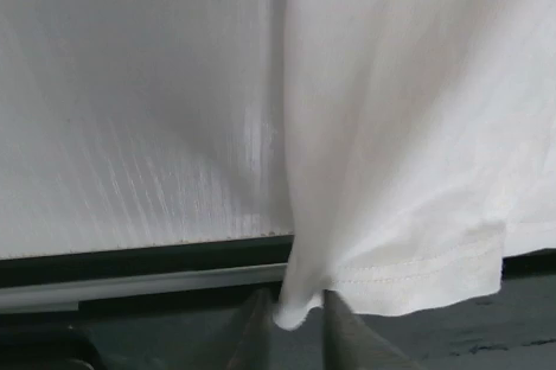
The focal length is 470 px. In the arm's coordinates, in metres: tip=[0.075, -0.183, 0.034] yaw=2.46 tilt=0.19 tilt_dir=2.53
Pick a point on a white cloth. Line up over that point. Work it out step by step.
White cloth: at (480, 101)
Where the gripper would land: (295, 298)
Offset right in the picture ≈ 0.054 m
Offset up in the picture ≈ 0.056 m
Picture right, in the arm's axes = (cos(yaw), sin(yaw)) = (cos(2.46), sin(2.46)) = (-0.777, 0.630)
Picture up, in the arm's axes = (-sin(yaw), cos(yaw)) = (-0.630, -0.777)
Move = offset right × picture right + offset up × picture up = 0.054 × (-0.777, 0.630) + 0.056 × (-0.630, -0.777) = (-0.077, -0.009) m
Target = tip + move = (0.075, -0.183) + (-0.077, -0.009) = (-0.002, -0.192) m
Length of the move = √((-0.077)² + (-0.009)²) = 0.078 m
Lined up before the move (within 0.02 m)? 0.078 ≥ 0.02, so no
